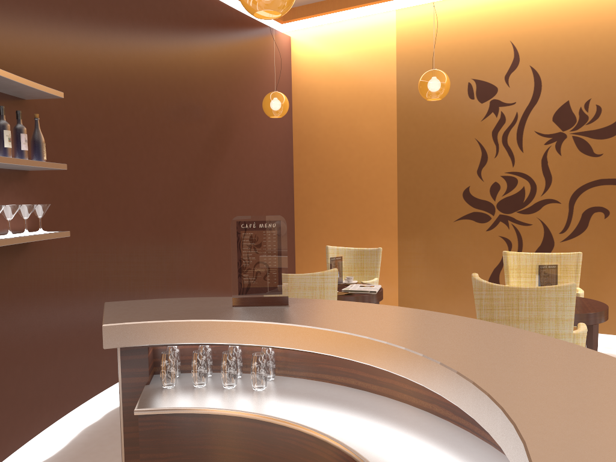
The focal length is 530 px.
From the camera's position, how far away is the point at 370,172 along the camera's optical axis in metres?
6.84

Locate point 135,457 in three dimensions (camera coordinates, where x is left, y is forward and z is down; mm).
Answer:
(729, 2250, 955)

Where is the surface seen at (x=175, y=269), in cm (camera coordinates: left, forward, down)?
(130, 523, 38)

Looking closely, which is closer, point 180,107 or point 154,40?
point 154,40

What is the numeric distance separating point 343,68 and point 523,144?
8.10 ft

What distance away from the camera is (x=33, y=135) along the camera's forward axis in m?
3.25

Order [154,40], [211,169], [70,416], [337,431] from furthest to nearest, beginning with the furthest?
[211,169], [154,40], [70,416], [337,431]

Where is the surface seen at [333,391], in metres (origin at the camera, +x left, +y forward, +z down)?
(-0.10, 2.12, 0.64)

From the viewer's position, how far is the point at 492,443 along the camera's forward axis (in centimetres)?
163

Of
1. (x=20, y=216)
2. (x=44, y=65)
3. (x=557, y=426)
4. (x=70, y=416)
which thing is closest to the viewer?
(x=557, y=426)

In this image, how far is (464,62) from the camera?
6.17 metres

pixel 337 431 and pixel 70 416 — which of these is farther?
pixel 70 416

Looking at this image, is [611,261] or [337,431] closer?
[337,431]

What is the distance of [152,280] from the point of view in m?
4.89

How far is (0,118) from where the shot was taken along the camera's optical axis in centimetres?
292

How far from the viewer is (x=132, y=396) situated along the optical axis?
2.23 meters

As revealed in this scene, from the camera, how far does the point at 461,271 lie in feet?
20.8

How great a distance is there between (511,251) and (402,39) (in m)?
2.85

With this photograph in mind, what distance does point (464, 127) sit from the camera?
6.22 metres

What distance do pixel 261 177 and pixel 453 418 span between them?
5.21 m

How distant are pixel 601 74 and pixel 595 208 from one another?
1380mm

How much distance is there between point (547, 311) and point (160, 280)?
3324 millimetres

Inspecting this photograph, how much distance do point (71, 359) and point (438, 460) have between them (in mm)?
3077
